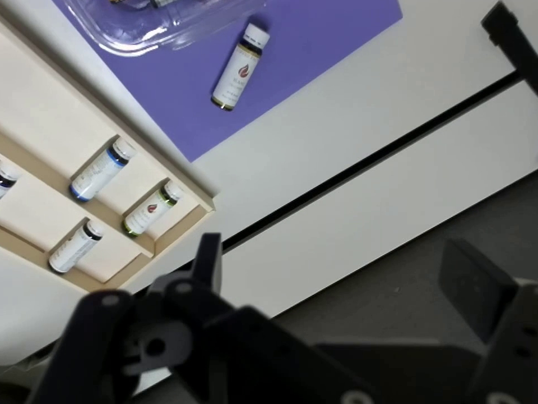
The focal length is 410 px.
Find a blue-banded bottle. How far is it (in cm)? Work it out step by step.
Pixel: (100, 171)
Edge pixels: (75, 197), (128, 143)
Span in pixels = sqrt((128 - 75)^2 + (197 - 143)^2) = 76 px
Real span ≈ 7.6 cm
Depth = focal length * real span / span in pixels = 410 * 7.6 / 76 = 41.0 cm
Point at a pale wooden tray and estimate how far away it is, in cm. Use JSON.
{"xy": [39, 162], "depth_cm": 39.1}
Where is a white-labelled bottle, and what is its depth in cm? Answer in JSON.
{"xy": [73, 246], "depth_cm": 43.1}
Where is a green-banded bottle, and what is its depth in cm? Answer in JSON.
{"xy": [153, 208], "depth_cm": 42.7}
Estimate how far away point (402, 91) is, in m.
0.450
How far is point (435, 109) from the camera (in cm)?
47.4
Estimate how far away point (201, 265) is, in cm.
13.1
